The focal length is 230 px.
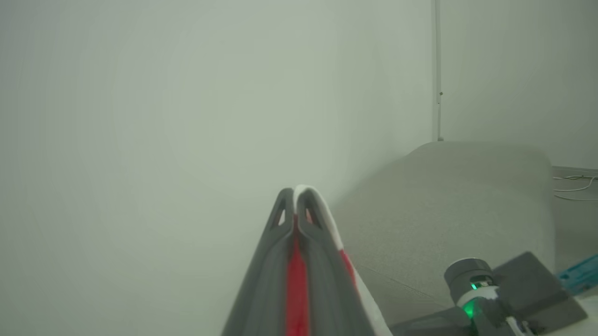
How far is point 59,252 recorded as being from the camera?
1.281ft
